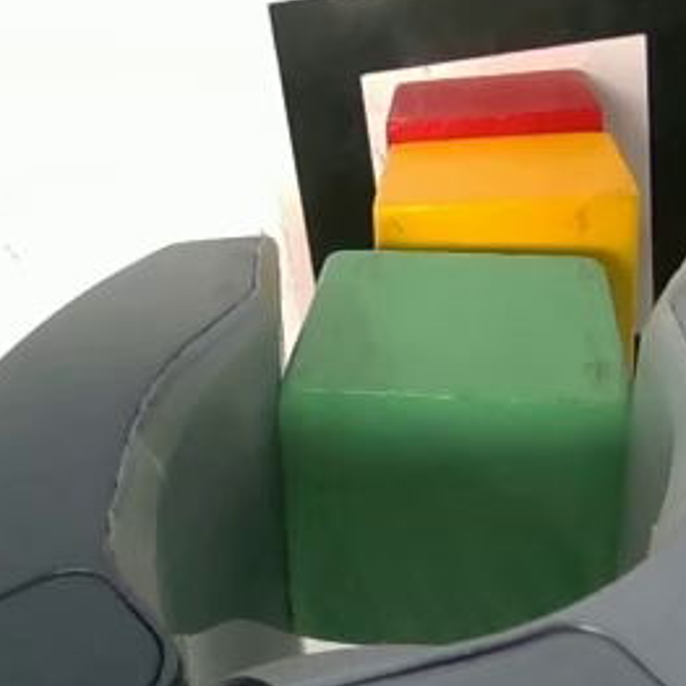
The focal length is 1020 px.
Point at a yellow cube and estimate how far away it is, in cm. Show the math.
Position in the image: (556, 196)
Opposite edges: (376, 242), (637, 242)
Size in the image = 637 - 376 = 261 px
Physical size ~ 3.9 cm
Distance = focal length * physical size / size in the image = 1020 * 3.9 / 261 = 15.2 cm
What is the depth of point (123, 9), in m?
0.231
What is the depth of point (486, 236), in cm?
15.6
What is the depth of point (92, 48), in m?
0.236
